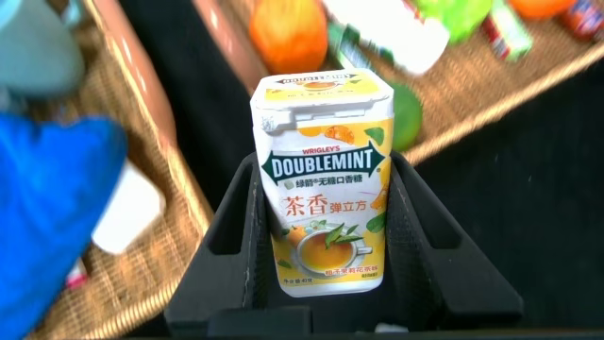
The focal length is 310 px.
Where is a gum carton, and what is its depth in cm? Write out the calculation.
Location: (324, 179)
Edge pixels: (262, 188), (389, 178)
Size in the image = sqrt((389 - 262)^2 + (188 - 178)^2) = 127 px
True size: about 4.1 cm
Distance = focal length * true size / size in the image = 310 * 4.1 / 127 = 10.0 cm
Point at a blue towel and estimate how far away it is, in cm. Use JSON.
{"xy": [52, 208], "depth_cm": 20.7}
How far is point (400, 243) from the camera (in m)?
0.095
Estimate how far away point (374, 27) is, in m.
0.274
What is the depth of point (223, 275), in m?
0.072
